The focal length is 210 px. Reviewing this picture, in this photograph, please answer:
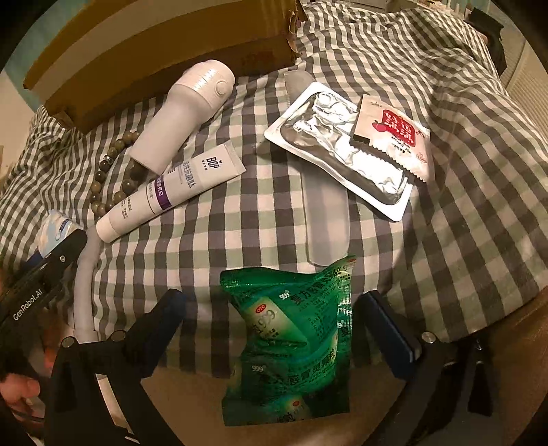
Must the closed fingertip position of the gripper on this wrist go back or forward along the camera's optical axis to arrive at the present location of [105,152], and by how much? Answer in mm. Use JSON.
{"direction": "forward", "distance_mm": 23}

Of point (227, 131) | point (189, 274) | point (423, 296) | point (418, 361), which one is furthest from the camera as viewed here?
point (227, 131)

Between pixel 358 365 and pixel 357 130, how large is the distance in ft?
0.437

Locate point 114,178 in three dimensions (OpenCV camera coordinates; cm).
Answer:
(-14.0, -4.5, 14.3)

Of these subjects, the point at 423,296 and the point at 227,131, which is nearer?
the point at 423,296

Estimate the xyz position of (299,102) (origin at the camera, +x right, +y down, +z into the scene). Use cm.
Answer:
(1.8, -8.6, 12.4)

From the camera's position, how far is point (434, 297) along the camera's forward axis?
0.244 ft

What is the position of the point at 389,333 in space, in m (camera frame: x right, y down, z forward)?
(0.048, 0.043, 0.070)

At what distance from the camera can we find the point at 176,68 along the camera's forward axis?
0.124m

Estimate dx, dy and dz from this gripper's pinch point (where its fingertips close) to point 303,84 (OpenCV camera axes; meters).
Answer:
(0.023, -0.157, 0.015)

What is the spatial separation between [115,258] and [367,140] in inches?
7.12

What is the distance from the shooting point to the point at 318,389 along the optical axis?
0.236 ft

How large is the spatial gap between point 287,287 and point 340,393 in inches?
2.45

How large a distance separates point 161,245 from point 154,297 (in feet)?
0.104

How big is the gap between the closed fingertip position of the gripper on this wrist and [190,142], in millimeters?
118

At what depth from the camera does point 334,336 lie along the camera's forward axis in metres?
0.079

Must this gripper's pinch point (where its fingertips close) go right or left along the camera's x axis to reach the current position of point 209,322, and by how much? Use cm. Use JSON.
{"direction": "left", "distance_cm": 3.4}

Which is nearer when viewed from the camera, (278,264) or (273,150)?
(278,264)

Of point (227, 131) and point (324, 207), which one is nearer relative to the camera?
point (324, 207)

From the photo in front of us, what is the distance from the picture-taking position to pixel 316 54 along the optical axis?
156mm

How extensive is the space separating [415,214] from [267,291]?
9.7 cm

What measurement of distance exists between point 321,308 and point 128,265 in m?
0.119

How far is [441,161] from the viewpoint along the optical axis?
0.107 metres

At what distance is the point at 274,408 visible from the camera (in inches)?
2.59

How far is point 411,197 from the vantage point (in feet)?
0.352

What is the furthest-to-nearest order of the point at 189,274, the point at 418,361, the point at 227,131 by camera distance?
the point at 227,131 > the point at 189,274 > the point at 418,361

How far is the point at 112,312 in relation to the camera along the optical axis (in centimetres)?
10.3
